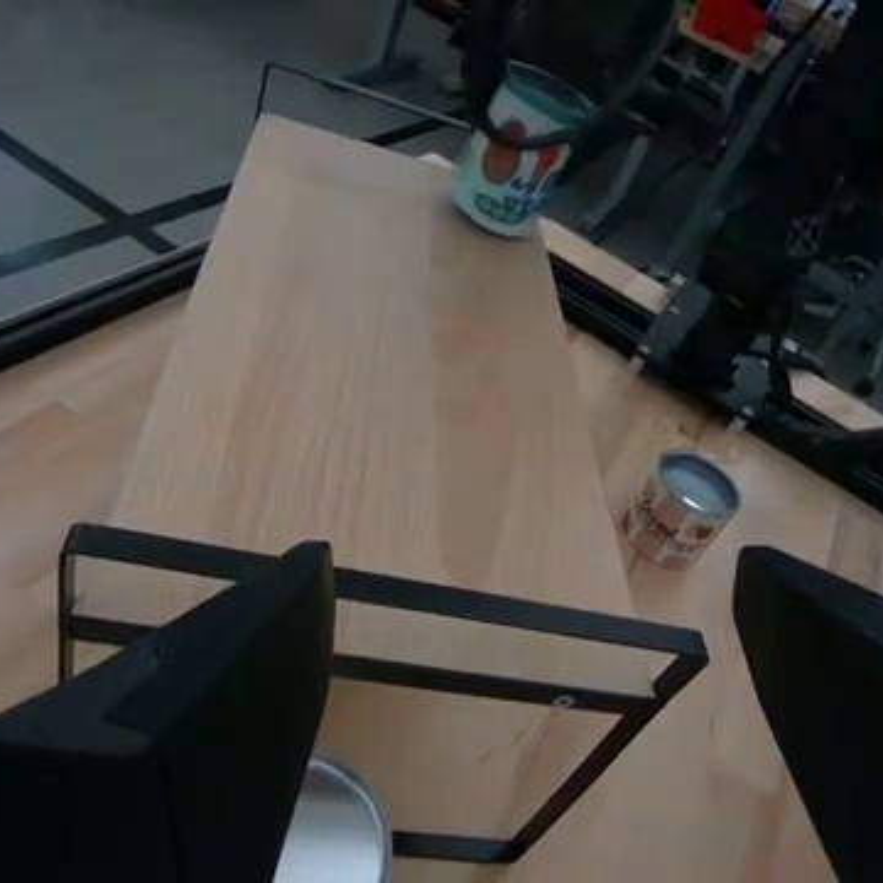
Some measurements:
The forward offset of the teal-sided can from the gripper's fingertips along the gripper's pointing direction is 0.416 m.
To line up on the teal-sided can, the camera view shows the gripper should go up.
